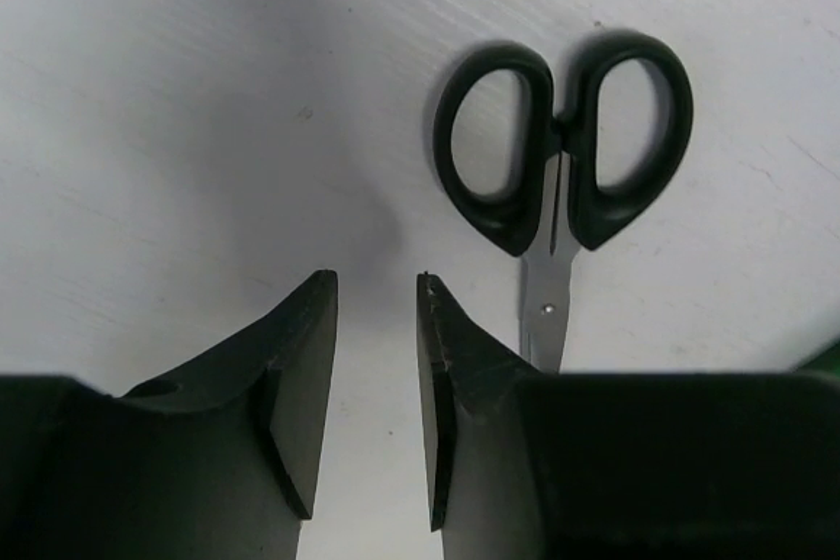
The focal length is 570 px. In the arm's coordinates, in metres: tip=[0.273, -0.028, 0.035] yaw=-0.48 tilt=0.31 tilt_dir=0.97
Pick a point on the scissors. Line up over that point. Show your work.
Scissors: at (524, 222)
Where the gripper would land: (374, 233)
Gap right in the picture ≈ 0.042 m
Gap up in the picture ≈ 0.008 m
Picture right, in the arm's axes = (cos(yaw), sin(yaw)) = (cos(-0.48), sin(-0.48)) = (0.887, -0.462)
Picture up, in the arm's axes = (-sin(yaw), cos(yaw)) = (0.462, 0.887)
Move = gap right × picture right + gap up × picture up = 0.042 × (0.887, -0.462) + 0.008 × (0.462, 0.887) = (0.041, -0.012) m
Goal = tip + move = (0.273, -0.028) + (0.041, -0.012) = (0.314, -0.040) m
Length of the move = √(0.041² + (-0.012)²) = 0.043 m
Lined up before moving (within 0.02 m)? 0.043 ≥ 0.02, so no
